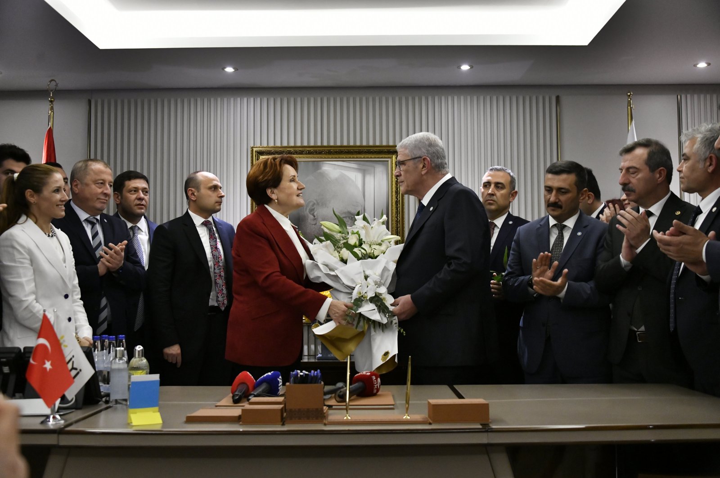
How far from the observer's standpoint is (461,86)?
676cm

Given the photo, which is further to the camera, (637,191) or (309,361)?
(309,361)

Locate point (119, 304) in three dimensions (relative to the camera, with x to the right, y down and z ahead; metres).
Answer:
(-1.56, 0.43, 3.94)

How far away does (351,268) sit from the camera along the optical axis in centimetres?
275

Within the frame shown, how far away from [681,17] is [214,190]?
3.96 m

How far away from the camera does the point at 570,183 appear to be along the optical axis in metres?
3.35

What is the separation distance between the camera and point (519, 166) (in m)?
6.76

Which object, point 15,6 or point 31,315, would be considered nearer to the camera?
point 31,315

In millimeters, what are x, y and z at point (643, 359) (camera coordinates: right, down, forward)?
(1363, 581, 2920)

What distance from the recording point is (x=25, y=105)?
6.90 metres

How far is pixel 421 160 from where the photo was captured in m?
3.12

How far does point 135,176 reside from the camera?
460cm

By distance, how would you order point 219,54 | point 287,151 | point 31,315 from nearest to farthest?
point 31,315 < point 219,54 < point 287,151

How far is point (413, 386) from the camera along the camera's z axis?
2.63 metres

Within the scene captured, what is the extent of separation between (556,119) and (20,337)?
568cm

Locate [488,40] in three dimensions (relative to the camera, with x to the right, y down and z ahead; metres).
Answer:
(1.13, -1.75, 5.35)

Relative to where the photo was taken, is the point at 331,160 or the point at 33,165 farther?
the point at 331,160

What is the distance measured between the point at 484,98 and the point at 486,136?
42 centimetres

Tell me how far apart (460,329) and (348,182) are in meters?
3.94

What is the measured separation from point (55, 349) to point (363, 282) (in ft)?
4.23

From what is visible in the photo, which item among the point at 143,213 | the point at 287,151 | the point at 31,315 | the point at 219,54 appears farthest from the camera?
the point at 287,151

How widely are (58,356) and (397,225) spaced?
4.92 metres

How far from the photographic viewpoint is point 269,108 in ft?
22.3
